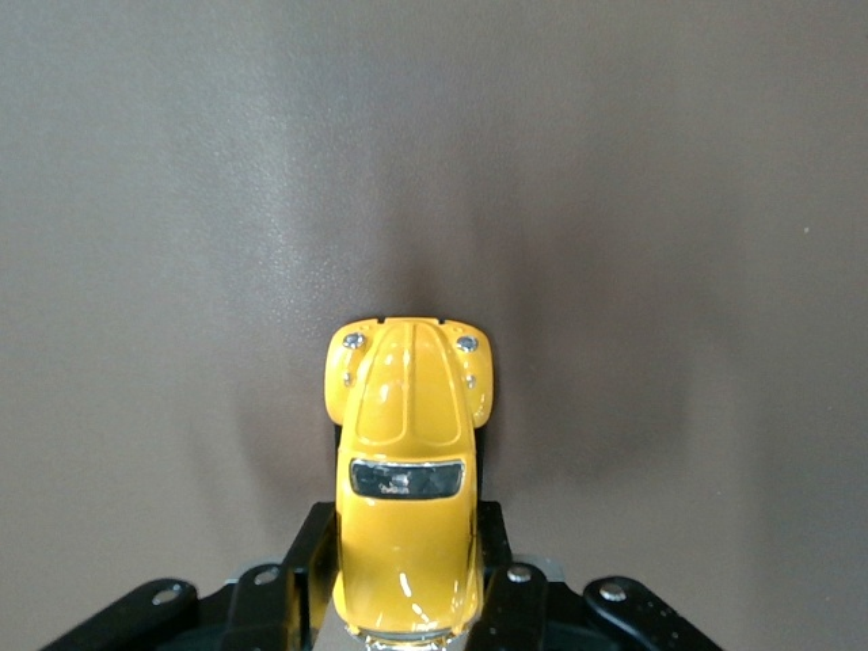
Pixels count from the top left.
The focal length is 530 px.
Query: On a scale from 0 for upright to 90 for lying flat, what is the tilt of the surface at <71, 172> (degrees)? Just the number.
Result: 90
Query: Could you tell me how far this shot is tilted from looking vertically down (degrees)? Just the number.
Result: 12
